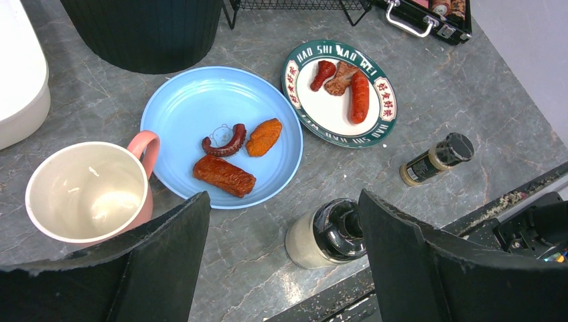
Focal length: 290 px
Give the pixel coordinates of the kitchen counter.
(436,88)
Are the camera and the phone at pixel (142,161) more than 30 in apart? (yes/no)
phone not visible
What is the true 3D distance from the spot at pixel (553,62) to the spot at pixel (309,79)?
about 23.3 in
What's the depth of the spot at pixel (114,94) in this frame?
about 14.3 in
